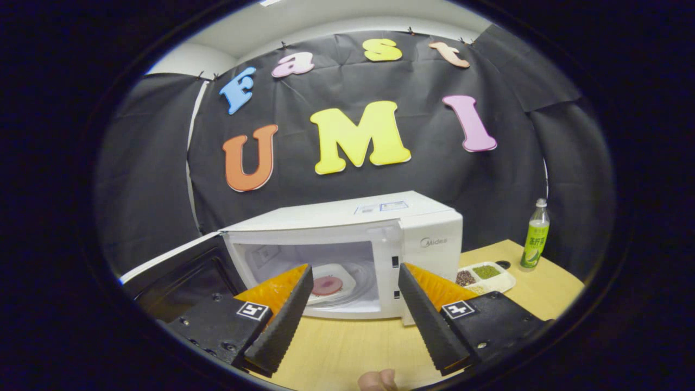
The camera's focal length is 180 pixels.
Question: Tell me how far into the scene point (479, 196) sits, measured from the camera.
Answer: ~57.9cm

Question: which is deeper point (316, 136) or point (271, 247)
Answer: point (316, 136)

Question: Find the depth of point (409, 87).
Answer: ~56.8cm

